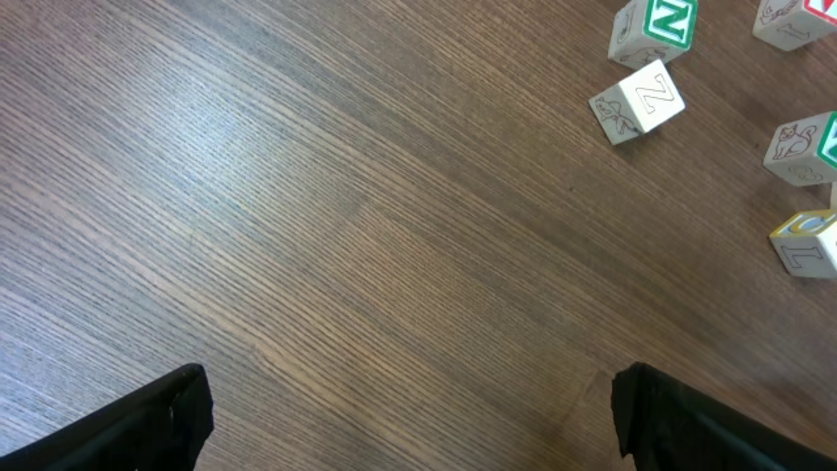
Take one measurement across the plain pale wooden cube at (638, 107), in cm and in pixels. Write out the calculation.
Real span ≈ 3.0 cm
Opposite edges: (623, 80), (651, 129)
Span in the image = √((651 - 623)² + (129 - 80)²) = 56 px
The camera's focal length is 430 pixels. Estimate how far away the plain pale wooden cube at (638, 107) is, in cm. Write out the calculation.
Distance = focal length · real span / span in the image = 430 · 3.0 / 56 = 23.0 cm
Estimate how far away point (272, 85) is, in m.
0.22
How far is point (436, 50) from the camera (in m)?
0.24
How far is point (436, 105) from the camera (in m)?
0.24
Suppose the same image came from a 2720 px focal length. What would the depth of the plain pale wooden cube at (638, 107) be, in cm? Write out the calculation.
Distance = focal length · real span / span in the image = 2720 · 3.0 / 56 = 145.7 cm
